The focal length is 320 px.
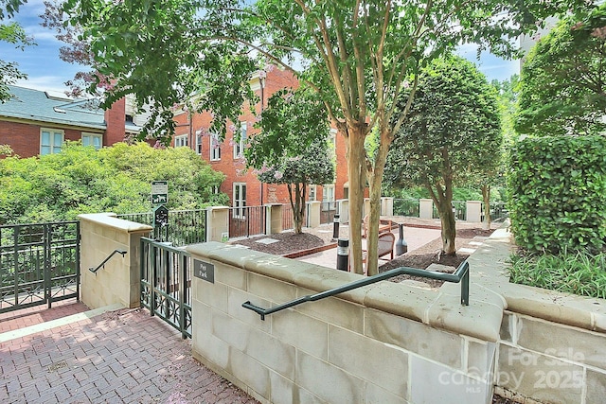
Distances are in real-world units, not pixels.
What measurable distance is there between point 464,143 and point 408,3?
320 centimetres

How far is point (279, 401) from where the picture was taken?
266cm

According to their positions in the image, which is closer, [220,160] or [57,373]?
[57,373]

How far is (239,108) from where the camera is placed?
247 inches

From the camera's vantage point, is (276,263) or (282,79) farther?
(282,79)

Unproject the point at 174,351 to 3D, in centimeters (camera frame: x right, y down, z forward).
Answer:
(-149, 174, 371)

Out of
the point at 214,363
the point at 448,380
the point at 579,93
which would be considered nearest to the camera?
the point at 448,380

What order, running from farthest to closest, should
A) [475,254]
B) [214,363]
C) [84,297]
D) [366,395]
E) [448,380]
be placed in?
[84,297]
[475,254]
[214,363]
[366,395]
[448,380]

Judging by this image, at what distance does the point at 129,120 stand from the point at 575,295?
26275 mm

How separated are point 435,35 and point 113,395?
605cm

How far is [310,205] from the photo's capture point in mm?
14508

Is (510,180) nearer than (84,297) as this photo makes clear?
Yes

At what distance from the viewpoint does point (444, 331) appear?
1.72m

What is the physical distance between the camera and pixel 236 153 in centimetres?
1711

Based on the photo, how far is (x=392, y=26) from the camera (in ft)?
16.8

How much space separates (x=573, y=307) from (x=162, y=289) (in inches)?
176

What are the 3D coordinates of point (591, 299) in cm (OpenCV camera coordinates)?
(209, 71, 231)

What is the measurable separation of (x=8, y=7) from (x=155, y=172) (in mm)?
11262

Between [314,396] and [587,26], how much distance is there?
19.2 ft

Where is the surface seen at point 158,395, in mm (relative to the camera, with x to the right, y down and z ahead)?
(-1317, 1770, 2910)

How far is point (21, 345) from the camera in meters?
3.93

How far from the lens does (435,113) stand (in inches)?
265

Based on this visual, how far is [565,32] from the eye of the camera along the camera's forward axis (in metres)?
5.12
